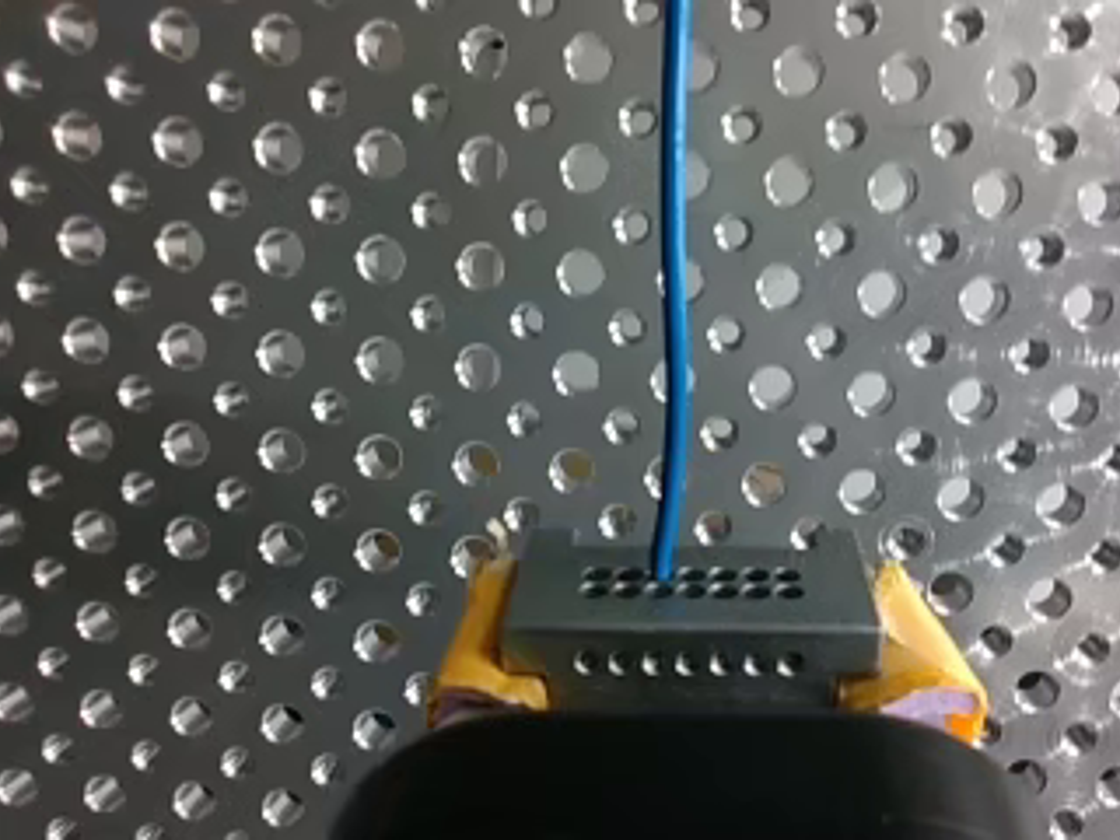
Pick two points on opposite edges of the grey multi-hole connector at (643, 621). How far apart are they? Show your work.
Real size ≈ 4.0 cm
Endpoints: (505, 621), (876, 621)
Size in the image = 876 − 505 = 371 px
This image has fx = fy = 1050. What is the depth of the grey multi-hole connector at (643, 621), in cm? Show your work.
Depth = focal length × real size / size in the image = 1050 × 4.0 / 371 = 11.3 cm
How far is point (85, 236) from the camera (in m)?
0.211
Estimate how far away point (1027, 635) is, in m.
0.221
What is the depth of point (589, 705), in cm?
11.6
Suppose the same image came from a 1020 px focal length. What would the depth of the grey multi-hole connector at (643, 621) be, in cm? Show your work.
Depth = focal length × real size / size in the image = 1020 × 4.0 / 371 = 11.0 cm
